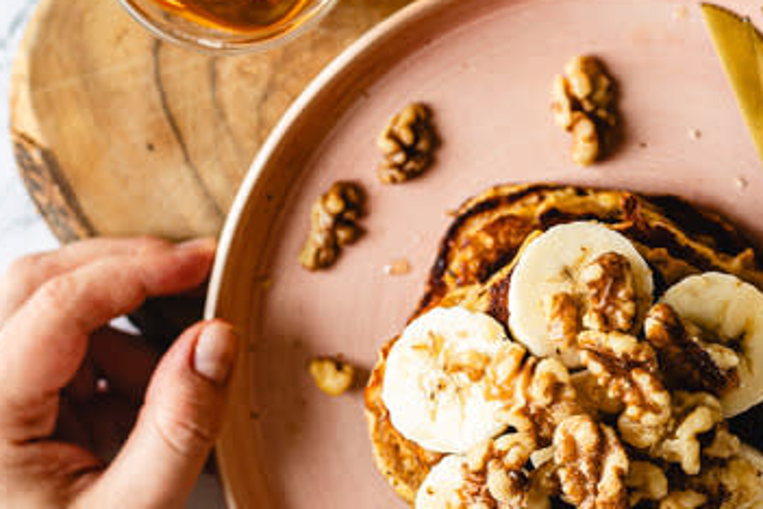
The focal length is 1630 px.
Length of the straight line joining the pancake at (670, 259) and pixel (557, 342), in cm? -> 4.6
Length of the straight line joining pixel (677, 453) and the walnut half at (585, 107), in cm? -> 11.3
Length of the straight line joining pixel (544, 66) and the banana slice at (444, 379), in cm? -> 10.4
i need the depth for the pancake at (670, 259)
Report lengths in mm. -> 413
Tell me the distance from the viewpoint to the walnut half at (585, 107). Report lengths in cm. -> 44.4
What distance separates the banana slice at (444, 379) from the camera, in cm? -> 39.2
